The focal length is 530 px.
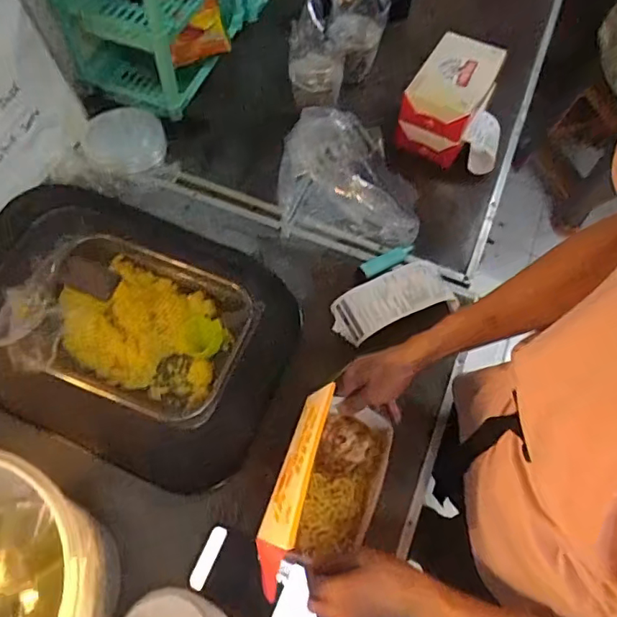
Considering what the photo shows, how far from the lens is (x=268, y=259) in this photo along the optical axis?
2.719 ft

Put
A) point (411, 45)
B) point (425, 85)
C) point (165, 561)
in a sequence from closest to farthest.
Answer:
1. point (165, 561)
2. point (425, 85)
3. point (411, 45)

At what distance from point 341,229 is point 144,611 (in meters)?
0.589

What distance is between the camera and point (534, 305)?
561 millimetres

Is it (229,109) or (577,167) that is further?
(577,167)

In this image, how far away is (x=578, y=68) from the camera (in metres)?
1.563

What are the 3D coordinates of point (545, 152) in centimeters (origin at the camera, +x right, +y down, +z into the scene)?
(85.3, -56.1, 190.4)

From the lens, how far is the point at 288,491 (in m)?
0.570

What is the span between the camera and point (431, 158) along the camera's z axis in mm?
925

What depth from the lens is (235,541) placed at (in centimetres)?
65.8

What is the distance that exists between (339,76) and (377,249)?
319 millimetres

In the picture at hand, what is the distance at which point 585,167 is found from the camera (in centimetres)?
195.4

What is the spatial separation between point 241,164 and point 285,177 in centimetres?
9.1

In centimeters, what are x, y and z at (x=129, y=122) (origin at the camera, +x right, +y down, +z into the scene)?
(-31.6, -32.7, 93.0)

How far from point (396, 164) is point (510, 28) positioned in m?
0.624

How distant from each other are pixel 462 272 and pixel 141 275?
50.2cm

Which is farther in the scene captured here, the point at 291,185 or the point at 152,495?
the point at 291,185

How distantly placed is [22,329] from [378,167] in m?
0.612

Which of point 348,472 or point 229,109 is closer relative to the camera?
point 348,472

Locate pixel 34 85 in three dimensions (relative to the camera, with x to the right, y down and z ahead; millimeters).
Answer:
(-416, -340, 804)

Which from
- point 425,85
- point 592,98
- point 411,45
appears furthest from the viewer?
point 592,98

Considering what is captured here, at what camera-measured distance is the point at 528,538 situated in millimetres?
491

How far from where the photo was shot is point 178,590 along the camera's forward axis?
0.622 metres
